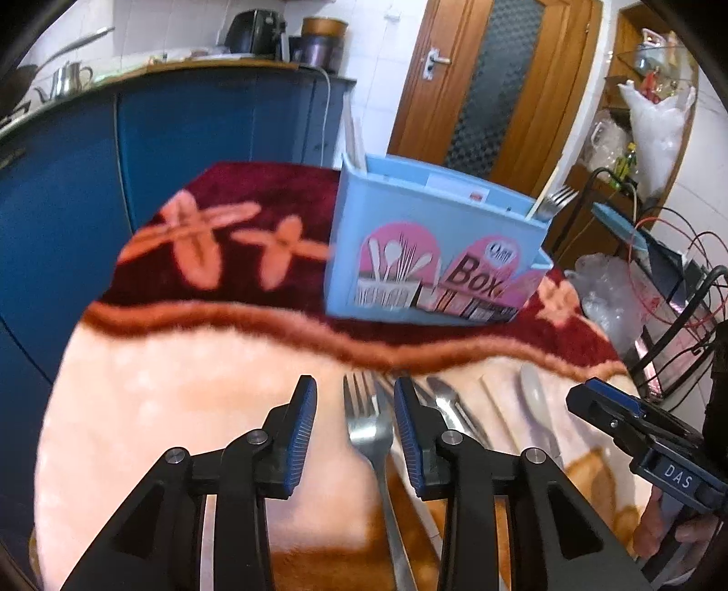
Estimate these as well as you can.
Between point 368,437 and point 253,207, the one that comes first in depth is point 368,437.
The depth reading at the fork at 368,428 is 6 inches.
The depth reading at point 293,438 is 3 inches.
